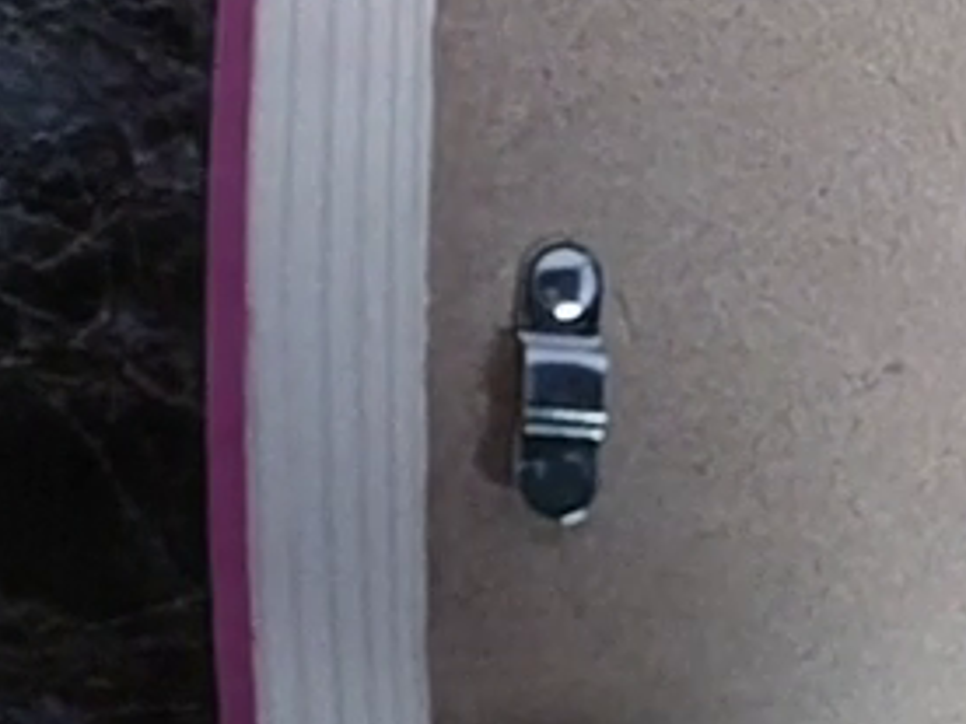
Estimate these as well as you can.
the small metal clip @ column 558, row 295 estimated length: 25 millimetres
